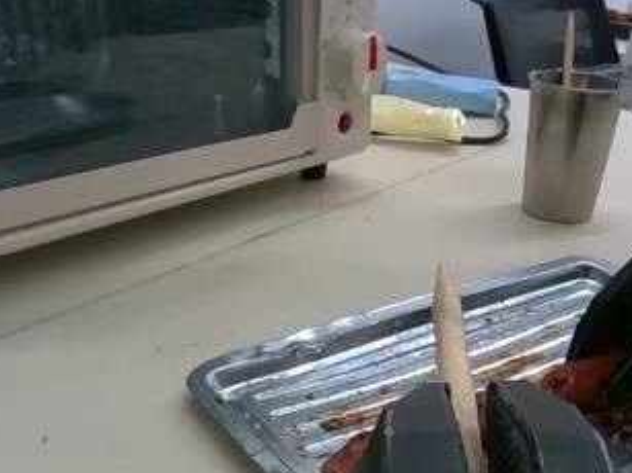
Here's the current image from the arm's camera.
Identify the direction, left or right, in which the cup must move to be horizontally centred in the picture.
left

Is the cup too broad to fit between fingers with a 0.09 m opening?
no

